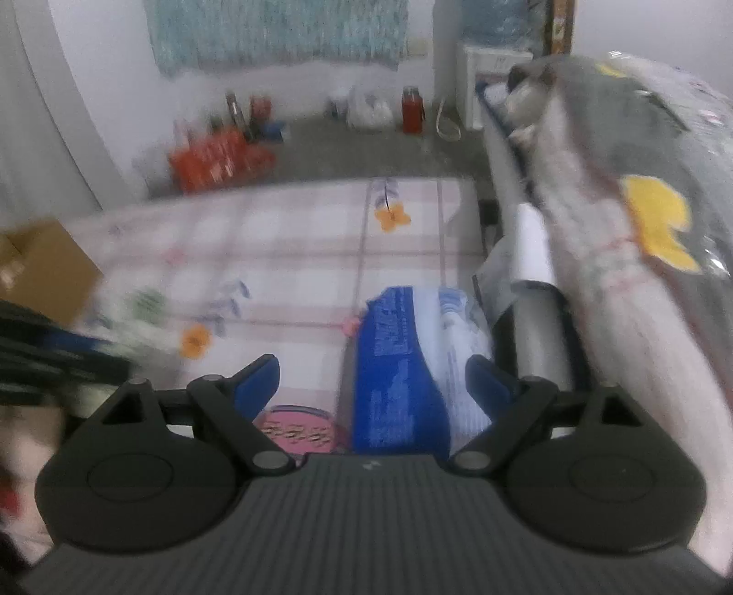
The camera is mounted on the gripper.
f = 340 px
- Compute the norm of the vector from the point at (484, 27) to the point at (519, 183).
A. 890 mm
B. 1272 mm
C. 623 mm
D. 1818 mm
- B
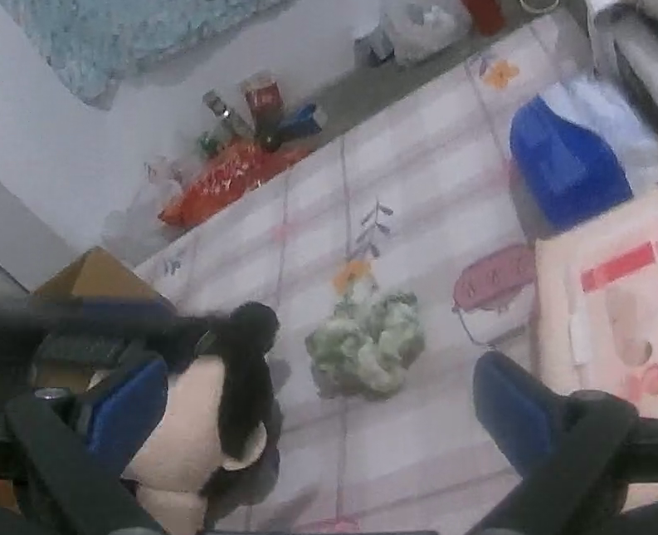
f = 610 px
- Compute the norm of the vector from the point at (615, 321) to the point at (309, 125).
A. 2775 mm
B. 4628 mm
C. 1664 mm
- C
